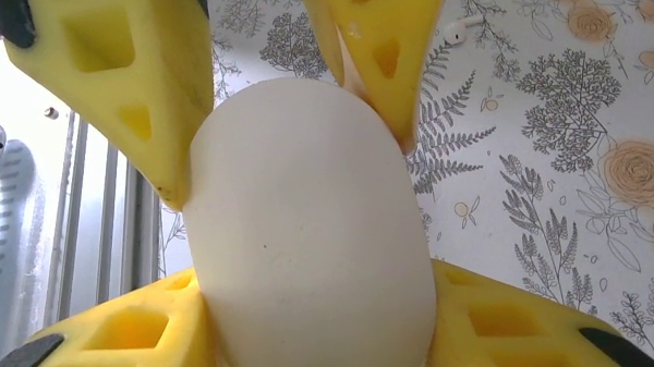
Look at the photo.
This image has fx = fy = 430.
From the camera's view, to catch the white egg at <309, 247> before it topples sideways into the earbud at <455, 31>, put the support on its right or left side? Right
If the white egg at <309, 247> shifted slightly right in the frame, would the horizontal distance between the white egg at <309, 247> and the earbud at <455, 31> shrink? Yes
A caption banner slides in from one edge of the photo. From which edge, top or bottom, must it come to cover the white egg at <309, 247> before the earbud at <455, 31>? Bottom
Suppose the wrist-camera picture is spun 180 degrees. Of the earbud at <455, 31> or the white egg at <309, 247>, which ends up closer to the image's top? The white egg
